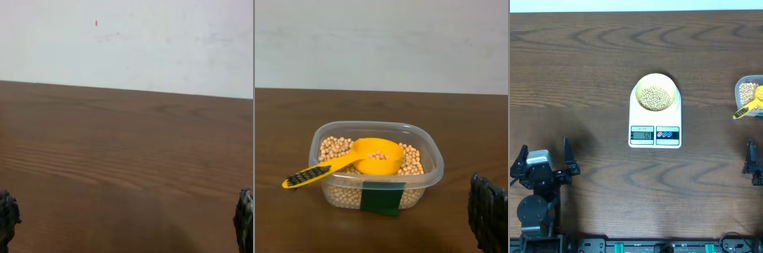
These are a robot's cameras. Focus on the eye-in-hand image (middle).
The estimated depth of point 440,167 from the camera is 27 cm.
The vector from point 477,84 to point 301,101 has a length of 48 cm.
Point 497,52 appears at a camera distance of 63 cm.
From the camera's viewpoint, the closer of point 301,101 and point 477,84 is point 301,101.
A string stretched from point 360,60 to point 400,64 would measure 10 cm.
